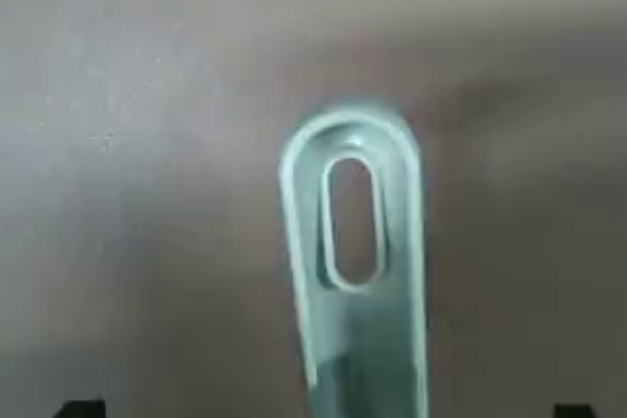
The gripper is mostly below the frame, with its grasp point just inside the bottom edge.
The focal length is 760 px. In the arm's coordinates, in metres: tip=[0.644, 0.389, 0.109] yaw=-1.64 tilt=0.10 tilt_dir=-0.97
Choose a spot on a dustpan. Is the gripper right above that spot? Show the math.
Dustpan: pixel (366, 334)
Spot straight below the gripper: (333, 359)
Gap right in the image ≈ 0.009 m
Gap up in the image ≈ 0.006 m
Image right, in the arm's axes = (cos(yaw), sin(yaw)) = (cos(-1.64), sin(-1.64)) = (-0.069, -0.998)
Image up, in the arm's axes = (-sin(yaw), cos(yaw)) = (0.998, -0.069)
Move = gap right * image right + gap up * image up = 0.009 * (-0.069, -0.998) + 0.006 * (0.998, -0.069) = (0.005, -0.009) m
Goal = tip + move = (0.644, 0.389) + (0.005, -0.009) = (0.649, 0.380) m
Length of the move = sqrt(0.005^2 + (-0.009)^2) = 0.010 m
Lined up (within 0.02 m)? 0.010 < 0.02, so yes
